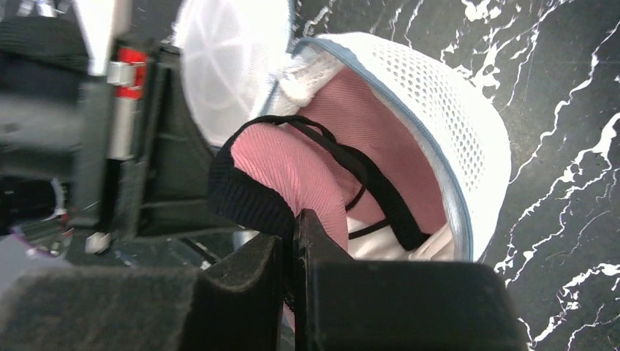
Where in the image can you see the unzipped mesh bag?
[445,123]

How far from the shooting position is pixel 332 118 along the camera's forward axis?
21.0cm

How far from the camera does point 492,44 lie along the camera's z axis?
24.1 centimetres

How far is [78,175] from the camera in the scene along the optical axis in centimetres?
14.0

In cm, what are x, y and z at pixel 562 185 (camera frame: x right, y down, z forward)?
(19.6, 0.5, 24.3)

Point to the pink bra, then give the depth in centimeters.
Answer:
(292,164), 15.0 centimeters

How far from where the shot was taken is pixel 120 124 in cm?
13.9

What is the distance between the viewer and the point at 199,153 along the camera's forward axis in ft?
0.563

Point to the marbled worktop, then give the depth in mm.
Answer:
(577,109), 233 mm

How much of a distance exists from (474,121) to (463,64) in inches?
4.67

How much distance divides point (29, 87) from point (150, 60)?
2.07 inches

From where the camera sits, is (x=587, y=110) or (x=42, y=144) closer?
(x=42, y=144)

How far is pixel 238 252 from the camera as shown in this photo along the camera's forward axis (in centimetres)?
9.1

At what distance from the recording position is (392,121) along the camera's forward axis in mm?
206

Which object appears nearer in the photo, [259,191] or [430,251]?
[259,191]

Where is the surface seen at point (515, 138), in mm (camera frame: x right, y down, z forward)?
(161, -32, 247)

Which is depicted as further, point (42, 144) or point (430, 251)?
point (430, 251)

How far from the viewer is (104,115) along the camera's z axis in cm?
13.3

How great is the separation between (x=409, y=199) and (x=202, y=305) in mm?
186

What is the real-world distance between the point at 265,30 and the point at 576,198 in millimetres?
288
